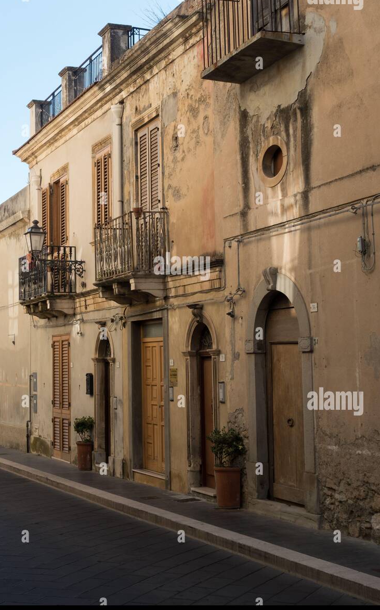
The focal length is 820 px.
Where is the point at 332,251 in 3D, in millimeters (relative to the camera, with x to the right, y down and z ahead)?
(1609, -599, 9288)

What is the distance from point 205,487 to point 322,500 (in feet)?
11.0

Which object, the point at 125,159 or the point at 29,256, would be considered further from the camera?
the point at 29,256

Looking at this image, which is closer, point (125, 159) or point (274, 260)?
point (274, 260)

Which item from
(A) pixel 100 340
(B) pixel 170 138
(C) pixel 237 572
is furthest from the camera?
(A) pixel 100 340

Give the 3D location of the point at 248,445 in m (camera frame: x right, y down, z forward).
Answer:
(0.79, 1.89, 11.06)

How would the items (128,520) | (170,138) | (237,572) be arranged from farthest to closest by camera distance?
(170,138) > (128,520) > (237,572)

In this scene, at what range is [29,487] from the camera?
14.7 meters

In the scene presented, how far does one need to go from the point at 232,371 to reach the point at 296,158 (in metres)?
3.19

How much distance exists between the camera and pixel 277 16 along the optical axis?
1026 centimetres

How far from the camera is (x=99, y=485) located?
14.0m

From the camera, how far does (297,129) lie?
10.0 meters

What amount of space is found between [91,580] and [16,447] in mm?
15121

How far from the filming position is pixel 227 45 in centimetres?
1129

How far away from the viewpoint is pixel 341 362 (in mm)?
9147

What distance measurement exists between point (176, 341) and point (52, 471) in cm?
482

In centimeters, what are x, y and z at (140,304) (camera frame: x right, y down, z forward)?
(-89, -1, 1457)

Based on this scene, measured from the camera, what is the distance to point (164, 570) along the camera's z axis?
7.95 meters

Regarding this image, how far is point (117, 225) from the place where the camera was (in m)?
14.8

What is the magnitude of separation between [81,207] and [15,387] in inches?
281

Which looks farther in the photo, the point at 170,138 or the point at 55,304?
the point at 55,304

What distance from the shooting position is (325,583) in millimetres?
7282

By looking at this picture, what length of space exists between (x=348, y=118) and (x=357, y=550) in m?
4.56
